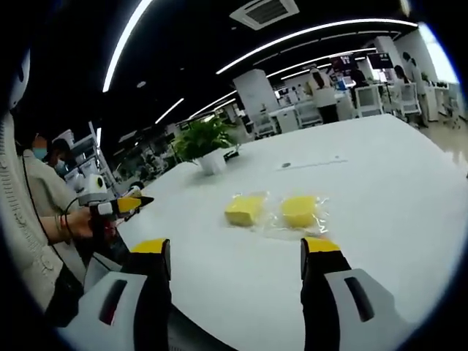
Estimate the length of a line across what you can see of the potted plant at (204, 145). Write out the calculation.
True size ≈ 26.7 cm
Edge pixels: (196, 160), (220, 121)
Size in pixels = √((220 - 196)² + (160 - 121)²) = 46 px
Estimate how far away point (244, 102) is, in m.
5.27
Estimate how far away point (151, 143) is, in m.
5.47
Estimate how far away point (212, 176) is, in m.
0.88
